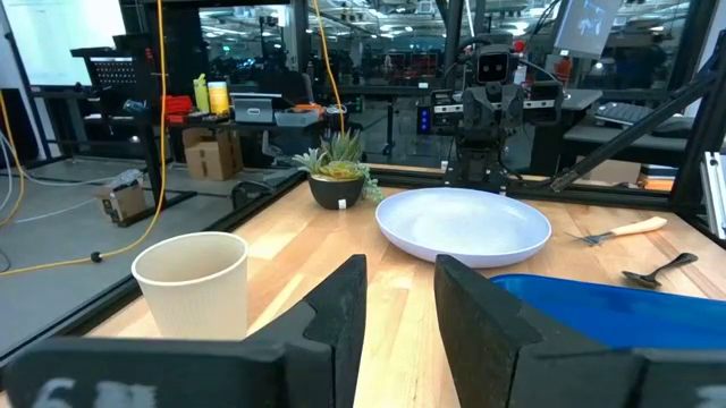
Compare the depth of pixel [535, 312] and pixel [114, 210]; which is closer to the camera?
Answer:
Pixel [535, 312] is closer to the camera.
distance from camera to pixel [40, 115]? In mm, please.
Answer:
3596 mm.
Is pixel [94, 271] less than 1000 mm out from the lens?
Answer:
Nope.
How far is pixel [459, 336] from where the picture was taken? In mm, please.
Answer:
Its depth is about 83 mm.
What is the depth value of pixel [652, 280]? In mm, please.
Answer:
That's 452 mm.
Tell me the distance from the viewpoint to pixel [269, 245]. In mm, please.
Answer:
Roughly 539 mm.
